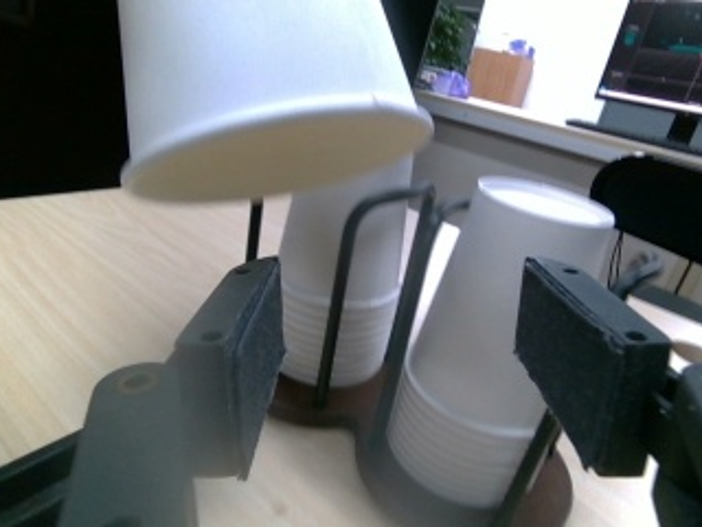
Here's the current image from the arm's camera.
| point column 352, row 389 depth value | 265mm |
| point column 582, row 431 distance to camera | 80mm |
| farthest of point column 18, row 262 and point column 510, row 238 | point column 18, row 262 |
| camera range to point column 582, row 64 | 3539mm |
